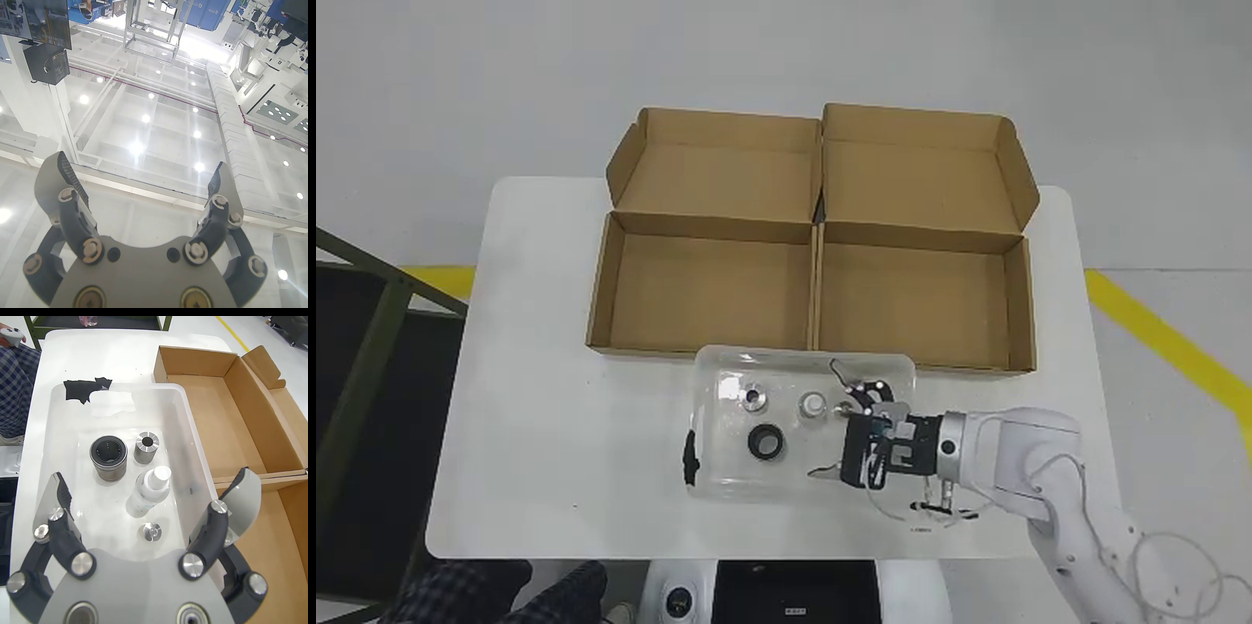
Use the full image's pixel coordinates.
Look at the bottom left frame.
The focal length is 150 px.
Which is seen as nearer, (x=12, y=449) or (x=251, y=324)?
(x=12, y=449)

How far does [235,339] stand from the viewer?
1.845m

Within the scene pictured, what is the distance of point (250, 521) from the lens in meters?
0.087

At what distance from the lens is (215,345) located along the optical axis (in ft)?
1.553

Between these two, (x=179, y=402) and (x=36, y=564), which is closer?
(x=36, y=564)

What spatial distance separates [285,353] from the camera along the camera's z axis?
6.581ft

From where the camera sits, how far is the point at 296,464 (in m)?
0.263

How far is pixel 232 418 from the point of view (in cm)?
35.6

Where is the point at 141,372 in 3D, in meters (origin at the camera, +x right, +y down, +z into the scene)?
(-0.034, -0.254, 0.366)

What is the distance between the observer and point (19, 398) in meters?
0.391

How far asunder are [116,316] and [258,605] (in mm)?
1245

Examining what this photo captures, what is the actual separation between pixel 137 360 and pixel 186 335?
0.239 metres

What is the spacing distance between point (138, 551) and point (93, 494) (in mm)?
115

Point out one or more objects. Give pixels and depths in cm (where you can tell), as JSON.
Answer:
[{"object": "clear plastic bin", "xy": [195, 436]}, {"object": "small white bottle", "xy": [150, 492], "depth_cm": 14.8}, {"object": "small silver fitting", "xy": [152, 531], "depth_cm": 19.7}, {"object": "dark linear bearing", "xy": [109, 457]}]

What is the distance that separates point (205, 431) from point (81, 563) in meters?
0.328

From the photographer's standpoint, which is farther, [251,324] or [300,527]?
[251,324]

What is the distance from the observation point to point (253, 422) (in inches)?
13.18

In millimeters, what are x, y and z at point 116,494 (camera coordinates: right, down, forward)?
(-66, 41, 249)
